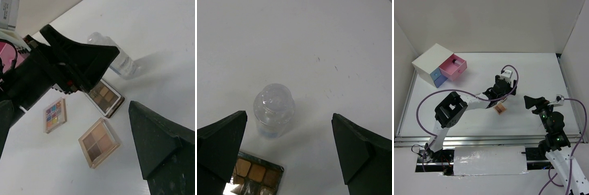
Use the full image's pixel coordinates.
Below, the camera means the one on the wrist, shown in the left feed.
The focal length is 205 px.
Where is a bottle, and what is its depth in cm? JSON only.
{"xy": [122, 62], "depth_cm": 37.2}
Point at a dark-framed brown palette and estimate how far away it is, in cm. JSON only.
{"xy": [104, 96], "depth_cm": 42.1}
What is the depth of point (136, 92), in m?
0.376
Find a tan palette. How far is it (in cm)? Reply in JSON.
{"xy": [99, 142], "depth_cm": 37.4}
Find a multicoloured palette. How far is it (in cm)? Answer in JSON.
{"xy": [55, 115], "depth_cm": 51.1}
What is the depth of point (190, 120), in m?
0.288
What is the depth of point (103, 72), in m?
0.288
